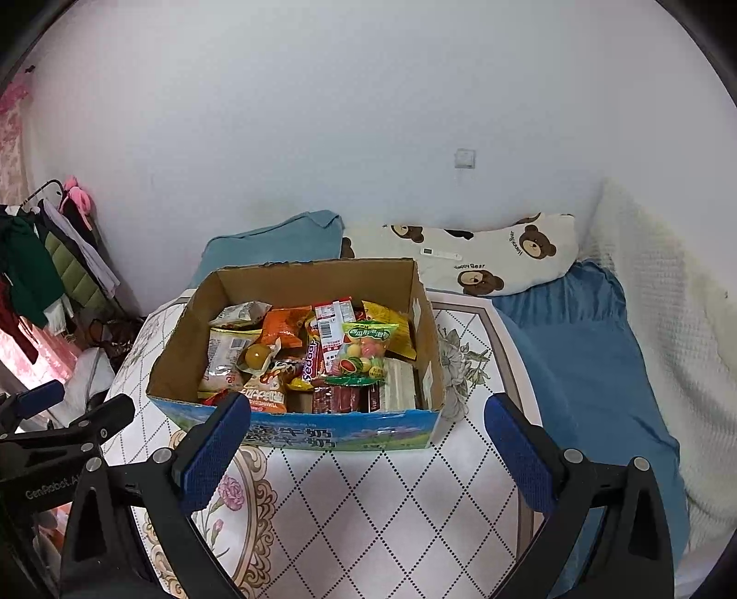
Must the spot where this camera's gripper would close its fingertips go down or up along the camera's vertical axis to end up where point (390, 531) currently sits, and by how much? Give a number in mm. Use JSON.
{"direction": "down", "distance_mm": 203}

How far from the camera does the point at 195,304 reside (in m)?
0.37

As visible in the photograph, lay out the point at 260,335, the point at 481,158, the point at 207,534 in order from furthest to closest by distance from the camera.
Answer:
the point at 481,158 → the point at 260,335 → the point at 207,534

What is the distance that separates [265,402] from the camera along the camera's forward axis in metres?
0.33

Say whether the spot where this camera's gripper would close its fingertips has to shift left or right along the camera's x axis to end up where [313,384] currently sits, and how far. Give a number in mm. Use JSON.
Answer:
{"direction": "left", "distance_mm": 70}

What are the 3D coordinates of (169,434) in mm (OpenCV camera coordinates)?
(-290, 178, 317)

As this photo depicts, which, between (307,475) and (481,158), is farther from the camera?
(481,158)

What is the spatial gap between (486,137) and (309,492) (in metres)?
1.15

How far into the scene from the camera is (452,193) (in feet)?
3.37

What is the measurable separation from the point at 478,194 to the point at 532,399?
3.056ft

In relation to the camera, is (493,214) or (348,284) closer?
(348,284)

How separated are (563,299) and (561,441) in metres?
0.79

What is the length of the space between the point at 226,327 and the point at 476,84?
1060 mm

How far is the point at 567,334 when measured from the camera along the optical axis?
0.79 meters

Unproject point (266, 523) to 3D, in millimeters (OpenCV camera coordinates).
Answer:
(-118, 246, 252)

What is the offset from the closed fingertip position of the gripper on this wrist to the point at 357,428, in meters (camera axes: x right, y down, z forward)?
(-0.011, 0.076, 0.134)

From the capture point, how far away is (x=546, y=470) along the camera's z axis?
0.06 m

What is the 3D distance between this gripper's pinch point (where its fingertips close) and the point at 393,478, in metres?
0.23

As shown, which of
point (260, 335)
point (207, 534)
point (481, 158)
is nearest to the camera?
point (207, 534)

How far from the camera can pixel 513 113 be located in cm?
76.2

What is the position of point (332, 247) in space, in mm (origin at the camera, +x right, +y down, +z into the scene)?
(-134, -253, 1079)

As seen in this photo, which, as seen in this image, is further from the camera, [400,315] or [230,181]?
[230,181]

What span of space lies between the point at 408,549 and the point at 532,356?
0.36 meters

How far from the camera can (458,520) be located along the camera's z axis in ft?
0.81

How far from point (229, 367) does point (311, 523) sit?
22.8 centimetres

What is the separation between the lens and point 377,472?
11.77 inches

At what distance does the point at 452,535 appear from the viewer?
0.773ft
